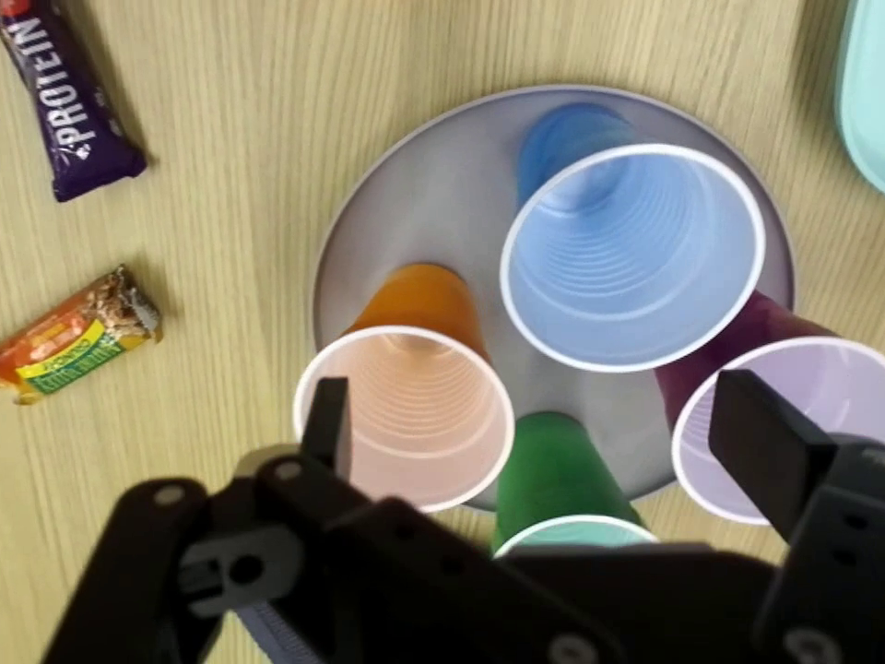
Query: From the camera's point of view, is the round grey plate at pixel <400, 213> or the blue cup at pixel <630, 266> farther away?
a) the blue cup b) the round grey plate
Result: b
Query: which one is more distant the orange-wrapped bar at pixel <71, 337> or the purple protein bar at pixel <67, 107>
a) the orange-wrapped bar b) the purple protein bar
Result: a
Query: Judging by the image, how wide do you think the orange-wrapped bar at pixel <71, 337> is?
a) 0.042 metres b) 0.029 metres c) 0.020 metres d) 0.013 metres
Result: a
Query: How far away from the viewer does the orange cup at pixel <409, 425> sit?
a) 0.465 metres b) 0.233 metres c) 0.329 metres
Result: c
